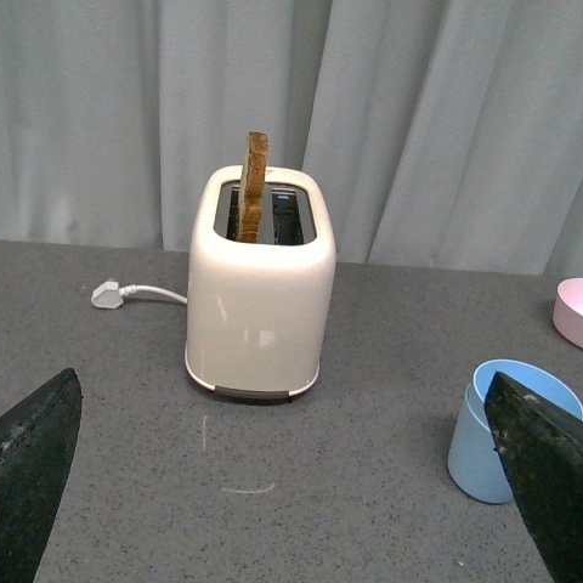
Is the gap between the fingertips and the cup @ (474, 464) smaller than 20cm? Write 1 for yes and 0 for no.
0
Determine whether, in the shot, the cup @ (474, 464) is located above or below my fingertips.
The cup @ (474, 464) appears below the fingertips in the shot.
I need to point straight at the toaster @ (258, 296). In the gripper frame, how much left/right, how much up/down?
The gripper should go 0.9cm right and 13.5cm down.
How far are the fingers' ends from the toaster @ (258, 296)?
Looks like 30.5cm.
